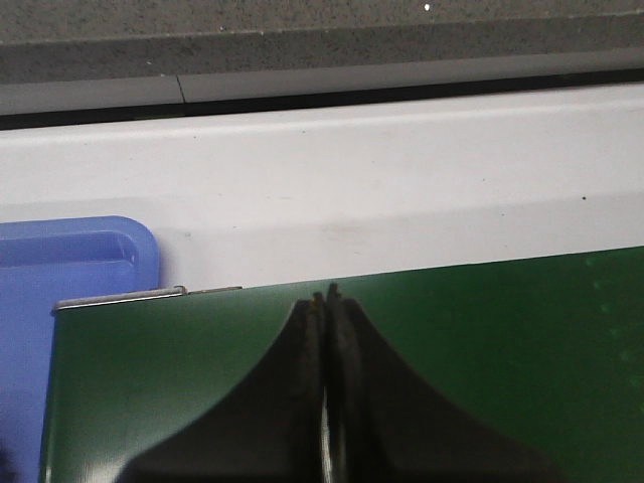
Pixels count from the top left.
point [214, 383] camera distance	28 cm
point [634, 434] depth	28 cm
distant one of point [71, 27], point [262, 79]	point [262, 79]
